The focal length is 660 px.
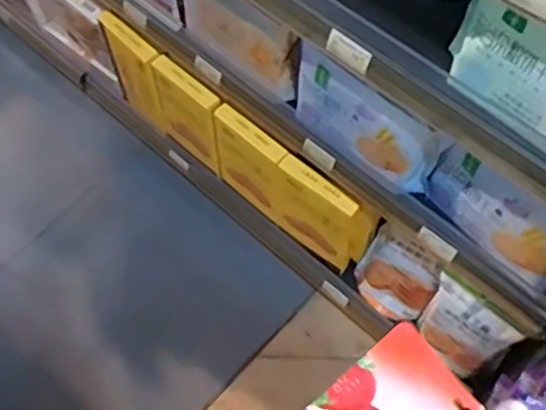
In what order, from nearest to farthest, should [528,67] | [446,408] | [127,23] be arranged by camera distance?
[446,408] → [528,67] → [127,23]

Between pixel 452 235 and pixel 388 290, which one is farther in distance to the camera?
pixel 388 290

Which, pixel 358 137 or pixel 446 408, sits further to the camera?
pixel 358 137

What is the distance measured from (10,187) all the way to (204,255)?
61.4 cm

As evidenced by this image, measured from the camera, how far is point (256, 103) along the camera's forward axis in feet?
4.149

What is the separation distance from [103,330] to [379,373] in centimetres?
166.8

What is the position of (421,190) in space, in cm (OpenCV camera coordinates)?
(24.6, -2.3, 109.0)

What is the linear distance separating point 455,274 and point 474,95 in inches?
19.14

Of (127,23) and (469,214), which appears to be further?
(127,23)

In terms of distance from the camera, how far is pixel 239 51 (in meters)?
1.169

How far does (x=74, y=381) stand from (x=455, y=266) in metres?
1.211

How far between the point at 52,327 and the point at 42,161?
501 millimetres

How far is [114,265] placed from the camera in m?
1.931

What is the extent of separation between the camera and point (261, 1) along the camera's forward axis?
98.5 cm

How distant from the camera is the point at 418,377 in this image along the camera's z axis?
0.421m

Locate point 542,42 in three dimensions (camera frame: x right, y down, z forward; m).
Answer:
(0.271, -0.164, 0.658)

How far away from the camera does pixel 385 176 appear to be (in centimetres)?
111.8

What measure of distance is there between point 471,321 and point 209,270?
1.011 metres

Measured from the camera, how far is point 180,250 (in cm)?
200.8

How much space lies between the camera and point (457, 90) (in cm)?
80.5

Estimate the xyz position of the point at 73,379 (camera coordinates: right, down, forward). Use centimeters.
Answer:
(-56.8, 49.5, 190.8)

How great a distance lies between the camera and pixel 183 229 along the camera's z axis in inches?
78.54

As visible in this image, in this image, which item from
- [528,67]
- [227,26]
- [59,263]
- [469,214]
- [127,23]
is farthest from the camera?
[59,263]
